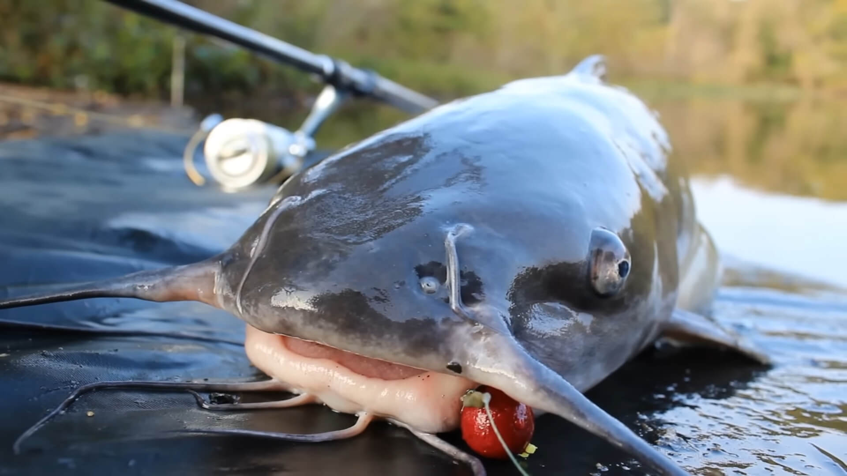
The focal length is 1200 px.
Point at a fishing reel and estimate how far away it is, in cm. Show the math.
Location: (256, 146)
Endpoints: (186, 169), (344, 98)
Span in the image = √((344 - 186)² + (169 - 98)²) = 173 px
Actual span ≈ 11.0 cm
Distance from the camera = focal length × actual span / span in the image = 1200 × 11.0 / 173 = 76.3 cm
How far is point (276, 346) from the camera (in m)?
0.329
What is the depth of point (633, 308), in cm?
36.8
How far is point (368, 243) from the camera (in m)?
0.317
